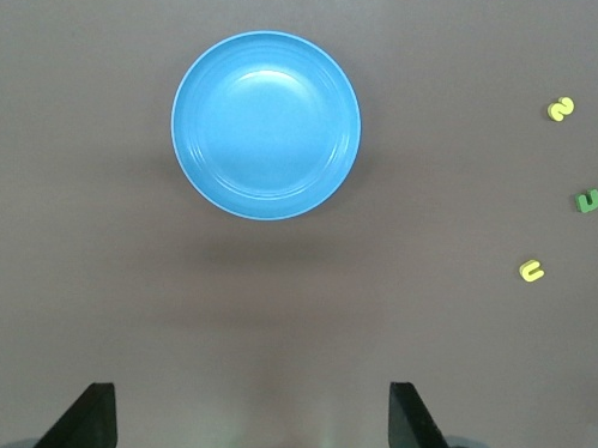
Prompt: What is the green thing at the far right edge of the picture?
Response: A small green letter U

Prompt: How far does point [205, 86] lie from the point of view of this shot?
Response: About 18.8 inches from the camera.

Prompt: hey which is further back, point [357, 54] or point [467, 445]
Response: I'd go with point [467, 445].

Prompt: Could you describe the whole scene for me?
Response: A round blue plate sits on a plain, slightly shiny grey-brown surface, with a few small yellow and green letter-shaped pieces off to the right. Two dark gripper fingers poke in at the bottom edge.

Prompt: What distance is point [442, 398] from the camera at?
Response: I'd say 25.4 inches.

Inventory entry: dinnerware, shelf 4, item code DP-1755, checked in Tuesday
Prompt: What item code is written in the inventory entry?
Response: The item code is DP-1755.

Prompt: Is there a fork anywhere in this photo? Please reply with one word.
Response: No

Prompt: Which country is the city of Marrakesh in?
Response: Marrakesh is in Morocco.

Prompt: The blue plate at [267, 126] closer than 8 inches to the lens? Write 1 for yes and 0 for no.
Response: 0

